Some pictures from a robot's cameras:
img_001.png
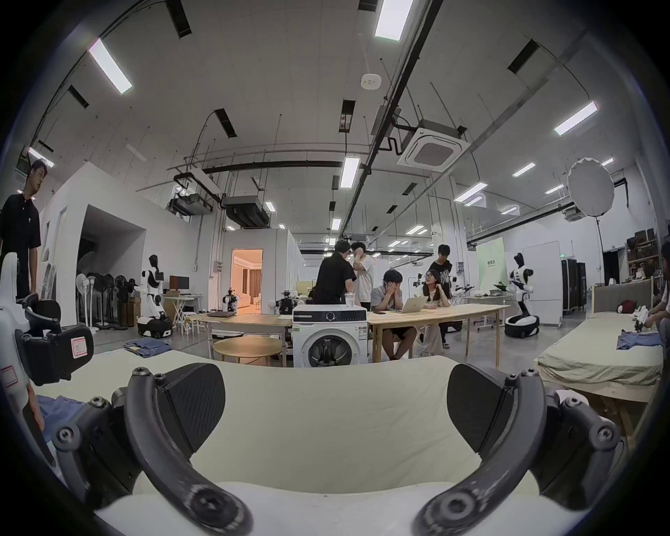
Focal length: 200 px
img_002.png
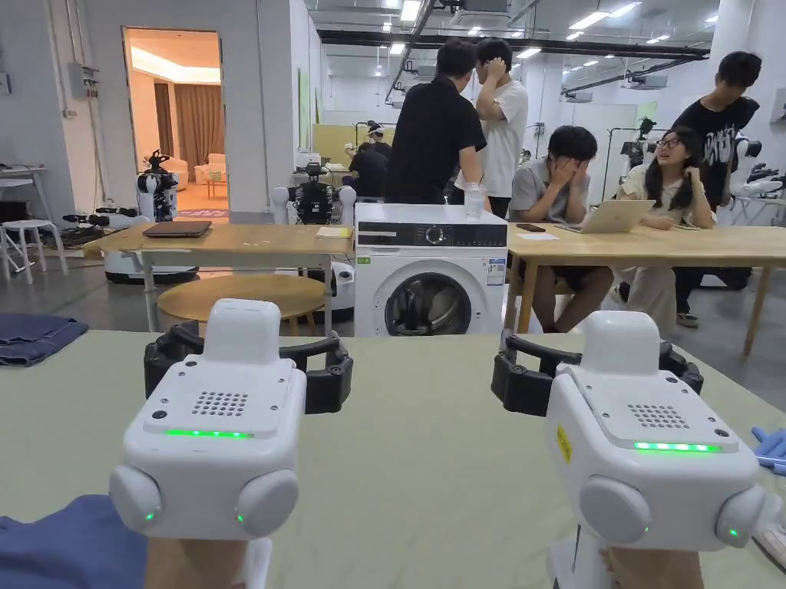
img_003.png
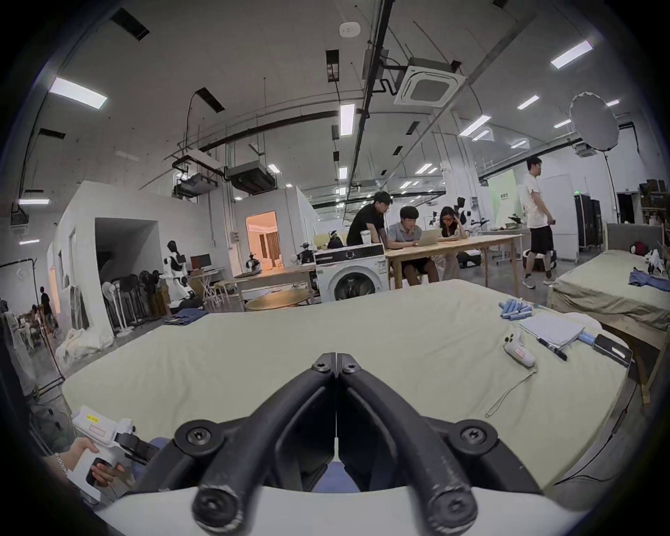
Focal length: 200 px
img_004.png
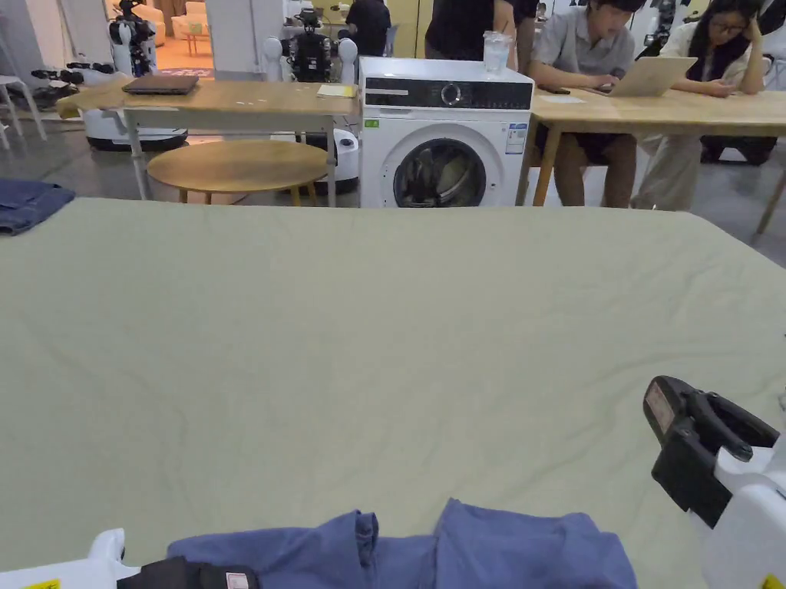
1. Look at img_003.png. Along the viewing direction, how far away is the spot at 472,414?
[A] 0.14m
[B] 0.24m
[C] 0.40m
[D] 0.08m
B
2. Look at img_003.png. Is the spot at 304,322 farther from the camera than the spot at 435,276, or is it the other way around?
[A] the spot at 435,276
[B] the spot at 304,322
A
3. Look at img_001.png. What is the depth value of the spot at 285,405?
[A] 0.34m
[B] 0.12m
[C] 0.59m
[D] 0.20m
C
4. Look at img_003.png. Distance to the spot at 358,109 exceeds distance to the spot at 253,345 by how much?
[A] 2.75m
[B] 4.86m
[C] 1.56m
A
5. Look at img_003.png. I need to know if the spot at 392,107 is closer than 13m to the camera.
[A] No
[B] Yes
B
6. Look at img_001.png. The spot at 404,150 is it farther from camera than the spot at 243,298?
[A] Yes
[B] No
B
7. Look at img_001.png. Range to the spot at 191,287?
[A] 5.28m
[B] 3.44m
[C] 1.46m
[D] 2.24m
A
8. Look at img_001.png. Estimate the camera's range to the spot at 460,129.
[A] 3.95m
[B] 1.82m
A
